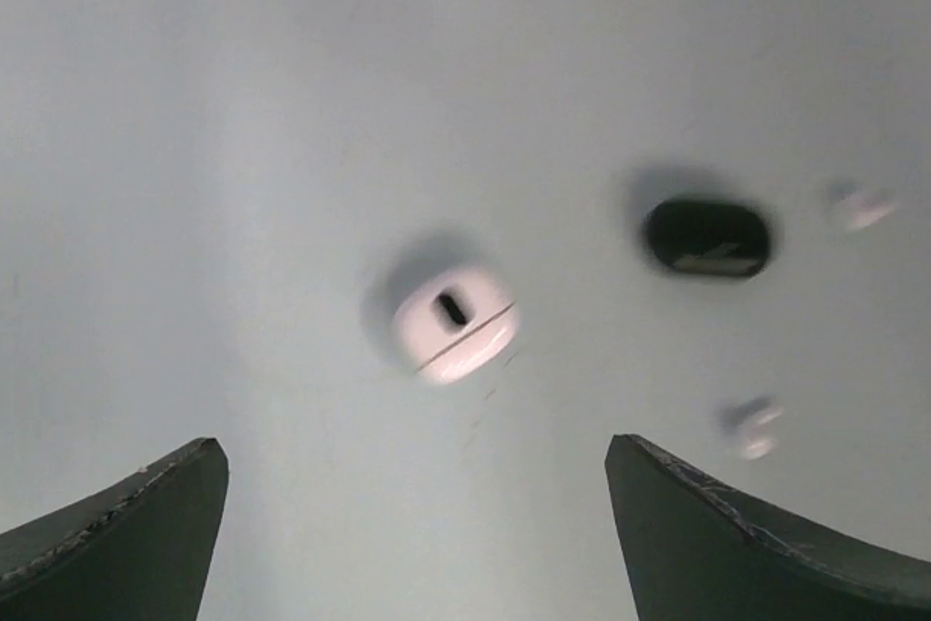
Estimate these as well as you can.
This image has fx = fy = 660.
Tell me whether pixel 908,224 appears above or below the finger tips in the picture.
above
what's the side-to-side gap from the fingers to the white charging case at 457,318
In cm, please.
right: 1.7
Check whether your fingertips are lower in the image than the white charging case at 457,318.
yes
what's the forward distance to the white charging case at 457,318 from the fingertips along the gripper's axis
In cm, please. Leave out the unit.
12.8
